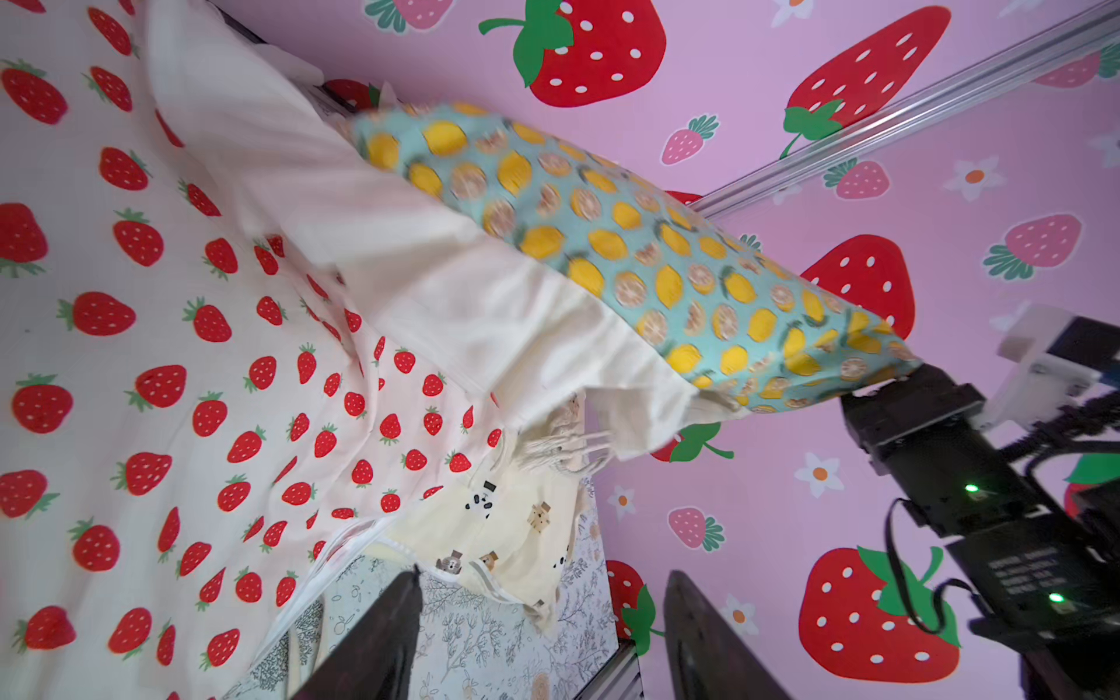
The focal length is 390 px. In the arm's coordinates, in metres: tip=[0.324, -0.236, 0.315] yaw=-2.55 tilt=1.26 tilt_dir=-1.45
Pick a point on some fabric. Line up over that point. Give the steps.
Fabric: pixel (748, 331)
Spot straight below the gripper: (202, 597)
Offset right in the image ≈ 0.161 m
Offset up in the image ≈ 0.143 m
Image right, in the arm's axes = (cos(yaw), sin(yaw)) = (cos(-2.55), sin(-2.55)) = (-0.830, -0.558)
Image up, in the arm's axes = (-sin(yaw), cos(yaw)) = (0.558, -0.830)
Move = offset right × image right + offset up × image up = 0.161 × (-0.830, -0.558) + 0.143 × (0.558, -0.830) = (-0.054, -0.209) m
Target = tip + move = (0.324, -0.236) + (-0.054, -0.209) = (0.270, -0.445) m
Distance to move = √((-0.054)² + (-0.209)²) = 0.216 m
Lined up before moving (within 0.02 m)? 0.216 ≥ 0.02, so no
